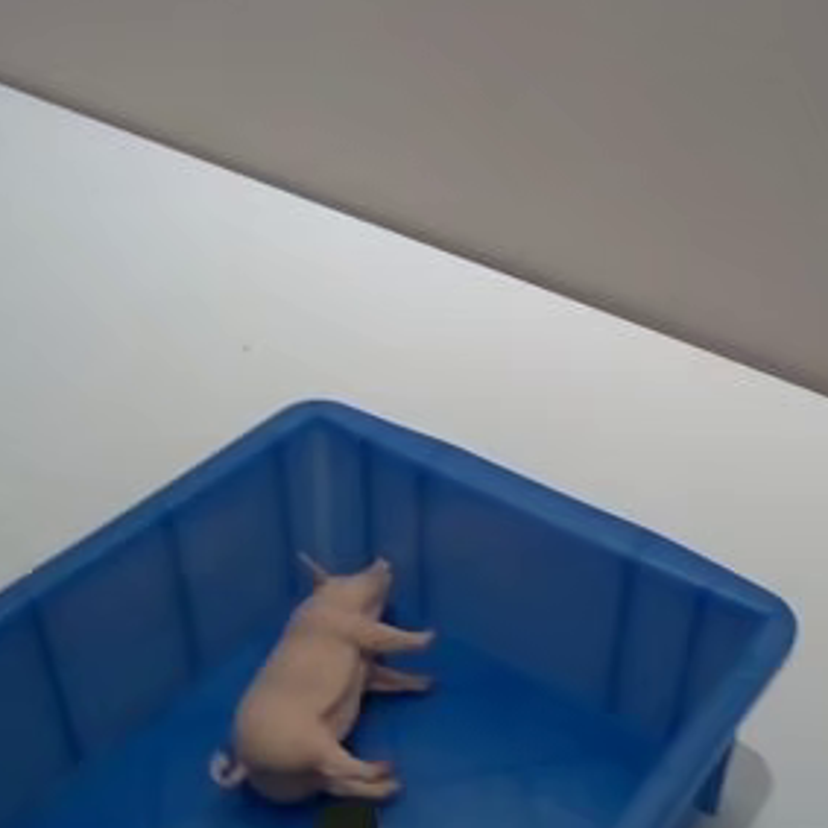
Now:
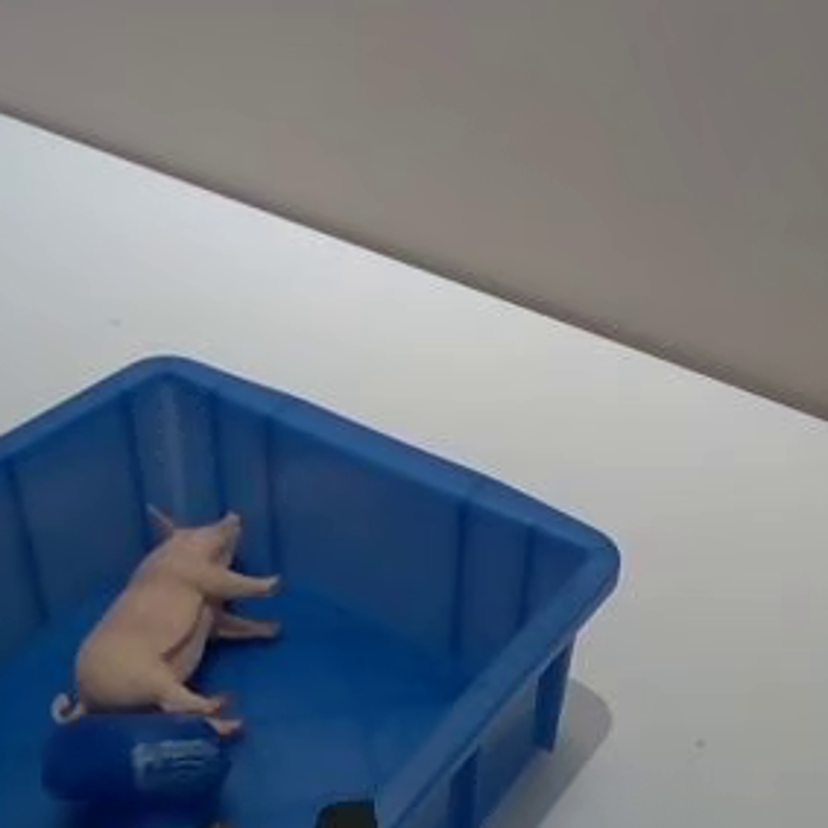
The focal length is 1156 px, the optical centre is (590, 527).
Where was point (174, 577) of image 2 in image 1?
[328, 631]
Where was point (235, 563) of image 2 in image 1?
[387, 613]
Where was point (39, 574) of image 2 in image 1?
[194, 625]
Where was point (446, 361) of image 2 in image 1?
[583, 389]
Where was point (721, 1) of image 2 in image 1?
out of view
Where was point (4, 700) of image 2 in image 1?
[160, 754]
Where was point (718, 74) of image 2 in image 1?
out of view
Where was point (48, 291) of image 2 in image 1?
[184, 317]
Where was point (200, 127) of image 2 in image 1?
[328, 146]
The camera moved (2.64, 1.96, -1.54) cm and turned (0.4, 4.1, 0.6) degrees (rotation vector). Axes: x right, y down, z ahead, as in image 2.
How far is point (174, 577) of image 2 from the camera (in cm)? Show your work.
In image 1: (328, 631)
Lens distortion: small
With the camera's turn undone = (328, 631) rotated by (-0.4, -4.1, -0.6) degrees = (240, 644)
Shift in y = 644 - 577 = 67 px
Pixels from centre = 644 - 527 = 117 px
Depth = (focal length * move down - pixels from centre * move ahead) / shift = (1156 * 1.96 - 117 * (-1.54)) / 67 = (2265.76 - (-180.18)) / 67 = 2445.94 / 67 = 36.5 cm
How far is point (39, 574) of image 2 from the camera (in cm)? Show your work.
In image 1: (194, 625)
Lens distortion: small
With the camera's turn undone = (194, 625) rotated by (-0.4, -4.1, -0.6) degrees = (100, 641)
Shift in y = 641 - 574 = 67 px
Pixels from centre = 641 - 527 = 114 px
Depth = (focal length * move down - pixels from centre * move ahead) / shift = (1156 * 1.96 - 114 * (-1.54)) / 67 = (2265.76 - (-175.56)) / 67 = 2441.32 / 67 = 36.4 cm
